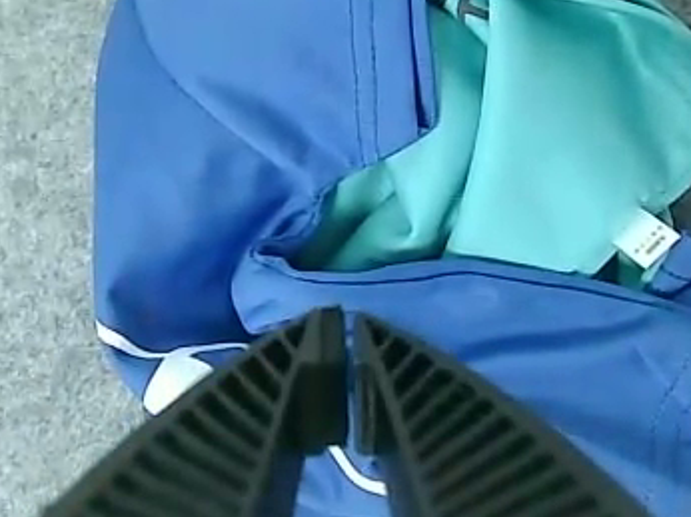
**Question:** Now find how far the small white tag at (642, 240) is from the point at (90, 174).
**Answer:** 20.7 centimetres

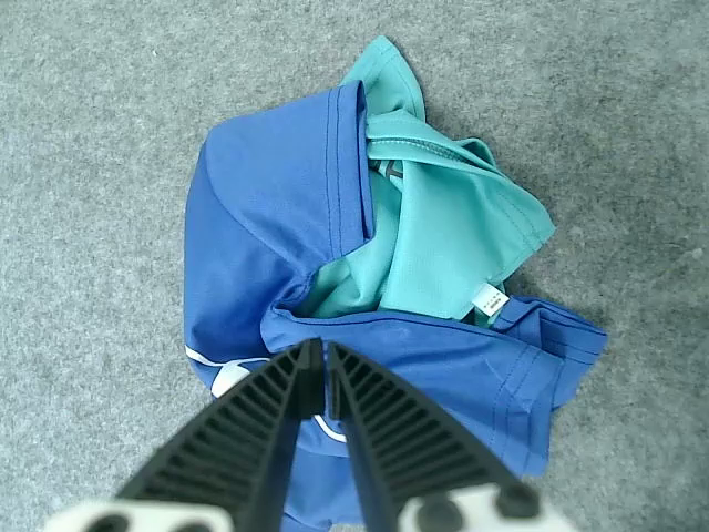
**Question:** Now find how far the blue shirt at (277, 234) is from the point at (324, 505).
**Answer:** 15.6 centimetres

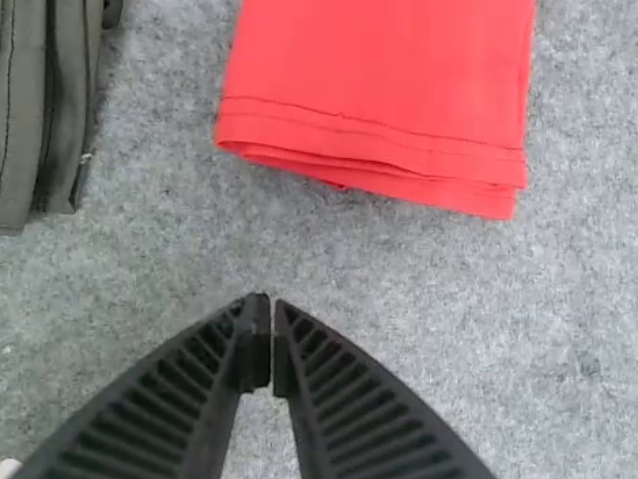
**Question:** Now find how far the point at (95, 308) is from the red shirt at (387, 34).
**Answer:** 16.8 centimetres

